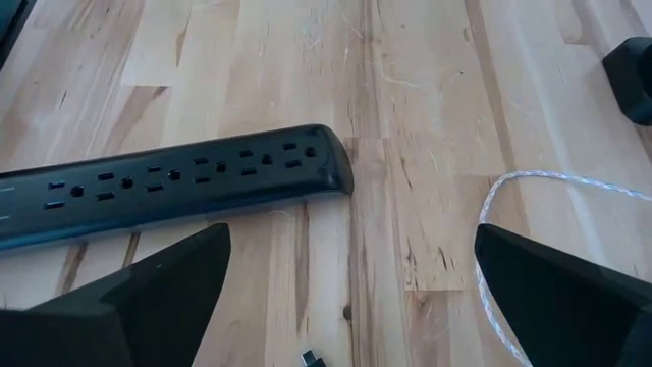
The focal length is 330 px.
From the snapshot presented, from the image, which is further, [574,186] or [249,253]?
[574,186]

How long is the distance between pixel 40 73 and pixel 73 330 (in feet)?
1.04

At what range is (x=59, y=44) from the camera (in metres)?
0.28

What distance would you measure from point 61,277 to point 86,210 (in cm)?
5.3

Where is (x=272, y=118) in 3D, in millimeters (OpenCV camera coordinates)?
(-41, -49, 260)

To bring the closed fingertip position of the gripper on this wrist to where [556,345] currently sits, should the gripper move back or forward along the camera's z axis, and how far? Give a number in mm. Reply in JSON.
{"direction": "back", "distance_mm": 34}

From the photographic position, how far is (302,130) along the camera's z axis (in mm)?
220

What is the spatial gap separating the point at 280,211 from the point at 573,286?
0.589ft

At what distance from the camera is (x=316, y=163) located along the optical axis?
211mm

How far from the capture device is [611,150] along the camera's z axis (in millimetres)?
261

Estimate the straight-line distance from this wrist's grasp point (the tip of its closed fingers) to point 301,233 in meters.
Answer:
0.12

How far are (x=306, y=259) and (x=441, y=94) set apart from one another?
0.18 m

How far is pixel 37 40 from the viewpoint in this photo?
0.928 feet

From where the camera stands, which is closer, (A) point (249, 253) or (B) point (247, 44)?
(A) point (249, 253)

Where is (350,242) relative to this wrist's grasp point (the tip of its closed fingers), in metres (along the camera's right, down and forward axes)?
(0.007, 0.023, 0.113)

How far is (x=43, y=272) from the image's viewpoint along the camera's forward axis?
207 millimetres

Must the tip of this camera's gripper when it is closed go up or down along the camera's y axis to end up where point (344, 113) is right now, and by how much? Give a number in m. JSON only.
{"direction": "up", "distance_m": 0.072}

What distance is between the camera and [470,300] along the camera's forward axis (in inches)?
8.26

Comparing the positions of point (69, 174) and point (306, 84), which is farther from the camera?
point (306, 84)

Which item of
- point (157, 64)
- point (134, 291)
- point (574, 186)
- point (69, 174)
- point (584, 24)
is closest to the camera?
point (134, 291)

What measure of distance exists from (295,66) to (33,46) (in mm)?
225

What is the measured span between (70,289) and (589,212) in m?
0.35

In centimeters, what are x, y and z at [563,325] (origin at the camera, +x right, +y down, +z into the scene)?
(5.3, 3.2, 7.3)

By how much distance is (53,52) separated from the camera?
279 millimetres

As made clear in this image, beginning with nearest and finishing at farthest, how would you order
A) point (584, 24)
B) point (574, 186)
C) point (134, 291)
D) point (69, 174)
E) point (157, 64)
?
point (134, 291)
point (69, 174)
point (574, 186)
point (157, 64)
point (584, 24)

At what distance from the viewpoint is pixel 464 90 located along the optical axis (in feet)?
0.92

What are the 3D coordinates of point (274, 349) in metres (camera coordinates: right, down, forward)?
(-0.029, 0.099, 0.194)
